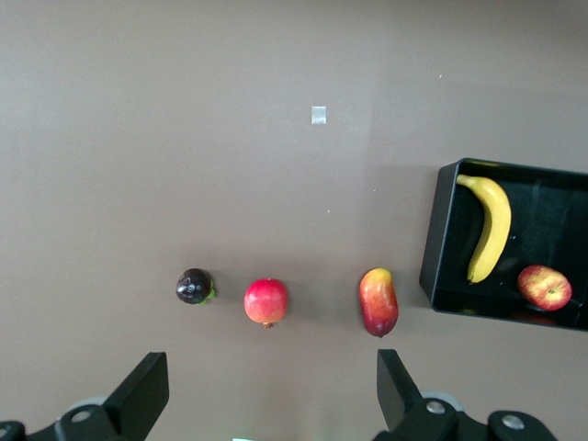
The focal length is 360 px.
Give the pixel coordinates of the box.
Answer:
(439,239)
Depth of the red pomegranate from the viewer?
Answer:
about 60.3 centimeters
Estimate depth: the point at (362,380).
Answer:
about 68.1 centimeters
Where in the image can you see the small dark fruit?
Answer:
(195,286)
